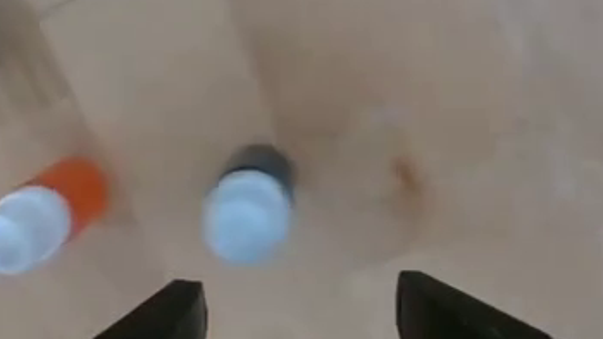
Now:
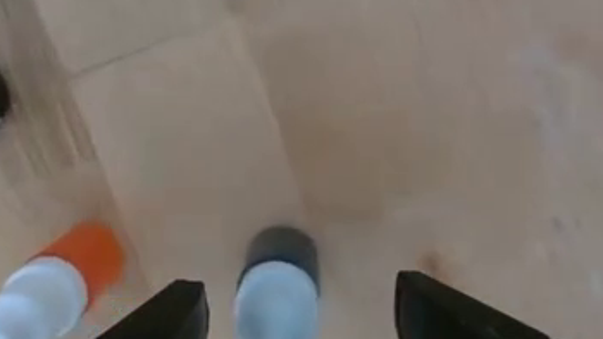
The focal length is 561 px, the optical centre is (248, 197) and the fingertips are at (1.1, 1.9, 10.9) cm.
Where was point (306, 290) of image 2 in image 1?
[279, 197]
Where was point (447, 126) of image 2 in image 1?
[407, 32]
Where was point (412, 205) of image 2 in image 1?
[380, 115]
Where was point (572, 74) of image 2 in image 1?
out of view
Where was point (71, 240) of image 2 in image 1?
[56, 173]
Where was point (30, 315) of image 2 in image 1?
[16, 238]
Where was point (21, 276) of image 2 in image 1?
[7, 201]
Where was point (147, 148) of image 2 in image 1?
[119, 79]
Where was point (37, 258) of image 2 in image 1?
[22, 187]
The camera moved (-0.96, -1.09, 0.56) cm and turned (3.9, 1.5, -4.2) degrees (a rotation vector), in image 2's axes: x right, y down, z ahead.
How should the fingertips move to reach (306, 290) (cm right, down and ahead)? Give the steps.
Match in image 1: (279, 197)
Lens distortion: small
Corrected for the turn = (279, 197) rotated by (-3.9, -1.5, 4.2) degrees = (263, 237)
Disparity in y = 237 - 290 = -53 px
Pixels from centre = 237 - 197 = 40 px
Depth = (focal length * move down - pixels from centre * move ahead) / disparity = (561 * (-1.09) - 40 * 0.56) / (-53) = (-611.49 - 22.4) / (-53) = -633.89 / (-53) = 12.0 cm
Right of the camera = (x - centre x) * depth / focal length = (306 - 248) * 12.0 / 561 = 1.2 cm
Down from the camera = (y - centre y) * depth / focal length = (290 - 197) * 12.0 / 561 = 2.0 cm
Offset = (right, down, depth) - fingertips = (1.2, 2.0, 12.0) - (1.1, 1.9, 10.9) = (0.1, 0.1, 1.1) cm
Would the fingertips close on that exact spot? maybe
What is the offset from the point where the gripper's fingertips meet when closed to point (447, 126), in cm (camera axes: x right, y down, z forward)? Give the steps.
Match in image 1: (407, 32)
Lens distortion: small
Corrected for the turn = (407, 32) rotated by (-3.9, -1.5, 4.2) degrees = (399, 85)
Disparity in x = 399 - 447 = -48 px
Pixels from centre = 399 - 248 = 151 px
Depth = (focal length * move right - pixels from centre * move ahead) / disparity = (561 * (-0.96) - 151 * 0.56) / (-48) = (-538.56 - 84.56) / (-48) = -623.12 / (-48) = 13.0 cm
Right of the camera = (x - centre x) * depth / focal length = (447 - 248) * 13.0 / 561 = 4.6 cm
Down from the camera = (y - centre y) * depth / focal length = (126 - 197) * 13.0 / 561 = -1.6 cm
Offset = (right, down, depth) - fingertips = (4.6, -1.6, 13.0) - (1.1, 1.9, 10.9) = (3.5, -3.5, 2.1) cm
Would the fingertips close on that exact spot? no
